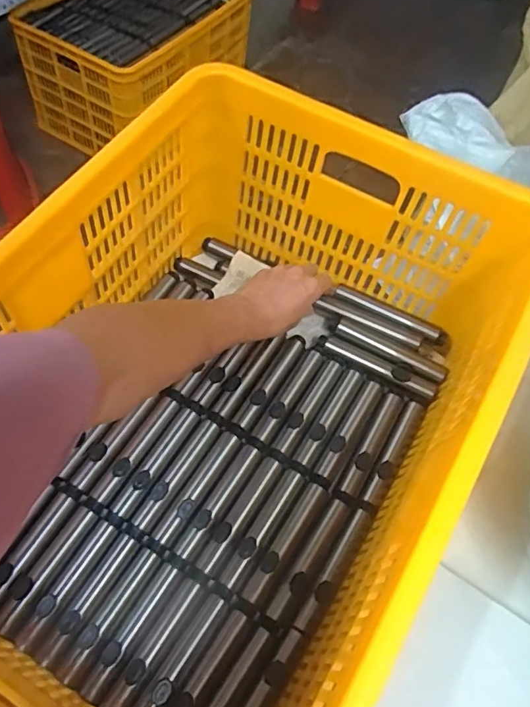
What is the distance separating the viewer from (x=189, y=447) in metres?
0.554

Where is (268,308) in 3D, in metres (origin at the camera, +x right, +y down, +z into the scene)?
(-0.002, -0.044, 0.595)

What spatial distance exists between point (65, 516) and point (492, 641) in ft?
1.296

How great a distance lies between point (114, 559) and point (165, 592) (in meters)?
0.061

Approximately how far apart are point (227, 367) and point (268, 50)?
1784 millimetres

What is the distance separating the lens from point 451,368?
2.174 ft

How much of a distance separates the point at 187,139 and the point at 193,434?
0.347 metres

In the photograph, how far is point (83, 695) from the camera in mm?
422

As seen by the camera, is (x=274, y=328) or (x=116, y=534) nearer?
(x=116, y=534)

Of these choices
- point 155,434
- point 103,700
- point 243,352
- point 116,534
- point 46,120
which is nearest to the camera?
point 103,700

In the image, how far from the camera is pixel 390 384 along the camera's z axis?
63.6cm

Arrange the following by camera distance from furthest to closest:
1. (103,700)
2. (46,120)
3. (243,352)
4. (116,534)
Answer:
(46,120) > (243,352) > (116,534) > (103,700)

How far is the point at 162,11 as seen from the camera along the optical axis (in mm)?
1493

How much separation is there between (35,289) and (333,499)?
0.367 m

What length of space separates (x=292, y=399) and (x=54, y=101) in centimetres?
130.1

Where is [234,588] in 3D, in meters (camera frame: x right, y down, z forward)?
(-0.034, 0.236, 0.488)

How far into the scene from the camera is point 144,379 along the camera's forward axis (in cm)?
40.6

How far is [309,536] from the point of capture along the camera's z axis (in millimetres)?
524

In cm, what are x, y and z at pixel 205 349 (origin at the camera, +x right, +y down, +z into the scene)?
(-6.1, 0.1, 48.5)

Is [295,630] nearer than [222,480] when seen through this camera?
Yes

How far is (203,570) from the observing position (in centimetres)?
49.2

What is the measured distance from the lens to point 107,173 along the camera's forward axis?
503mm

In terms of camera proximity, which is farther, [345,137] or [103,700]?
[345,137]
